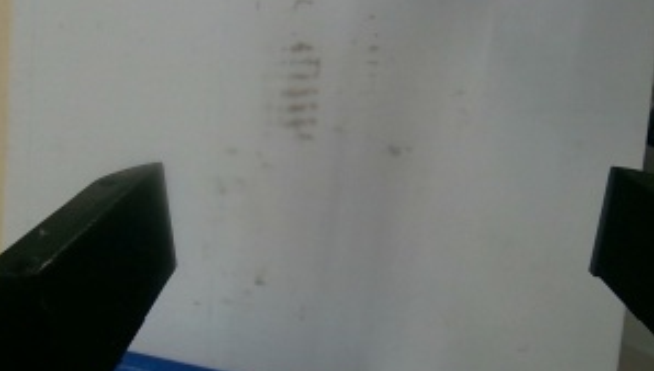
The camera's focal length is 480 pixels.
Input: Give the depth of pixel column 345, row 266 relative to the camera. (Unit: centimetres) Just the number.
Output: 35.6
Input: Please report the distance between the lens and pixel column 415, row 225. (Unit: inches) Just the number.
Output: 13.5
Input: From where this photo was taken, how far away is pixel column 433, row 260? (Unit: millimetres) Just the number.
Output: 341
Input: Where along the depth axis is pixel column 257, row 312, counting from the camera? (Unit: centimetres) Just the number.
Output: 37.5
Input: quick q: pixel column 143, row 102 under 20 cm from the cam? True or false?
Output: false
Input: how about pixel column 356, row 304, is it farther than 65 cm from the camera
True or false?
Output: false
